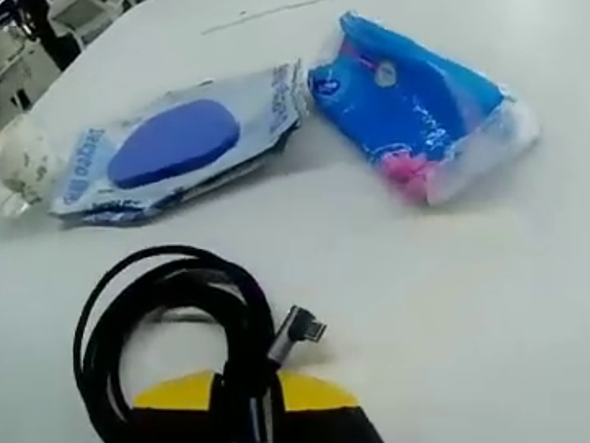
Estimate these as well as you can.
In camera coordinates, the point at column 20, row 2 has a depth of 1997 mm.
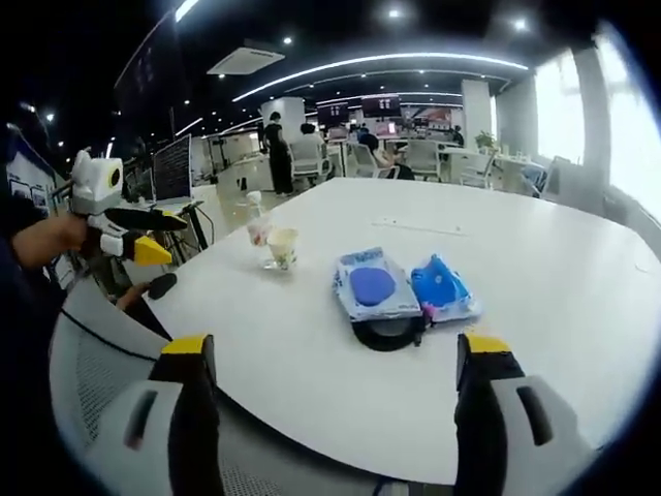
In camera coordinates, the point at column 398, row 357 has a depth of 262 mm.
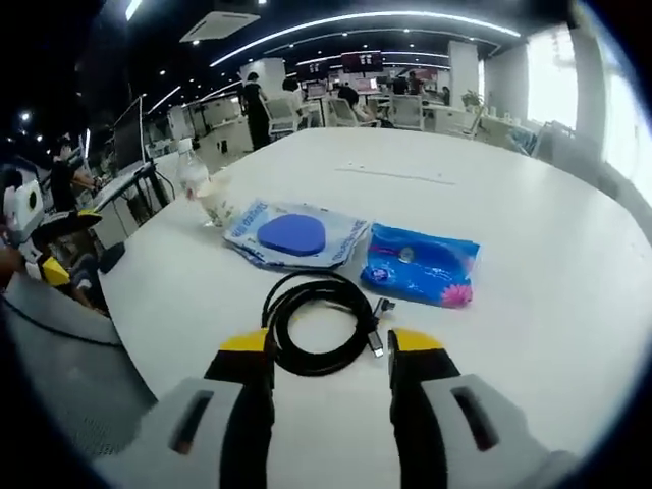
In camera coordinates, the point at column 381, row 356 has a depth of 171 mm.
